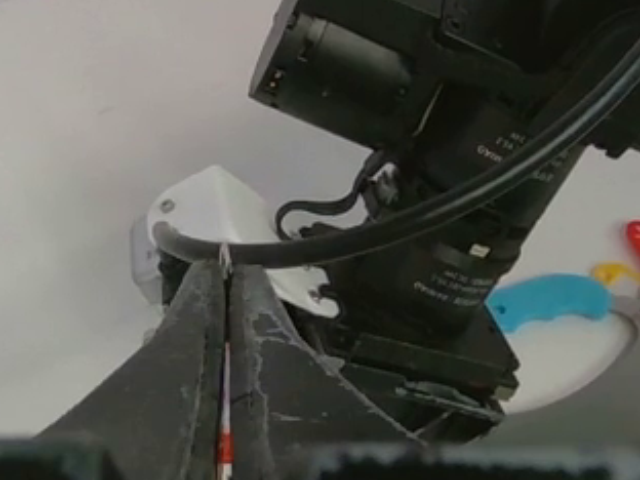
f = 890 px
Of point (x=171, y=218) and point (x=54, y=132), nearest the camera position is point (x=171, y=218).
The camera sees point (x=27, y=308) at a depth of 19.5 inches.
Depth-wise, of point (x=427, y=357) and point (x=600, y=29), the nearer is point (x=600, y=29).
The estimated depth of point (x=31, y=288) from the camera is 19.9 inches.
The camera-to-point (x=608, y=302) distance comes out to 19.5 inches.
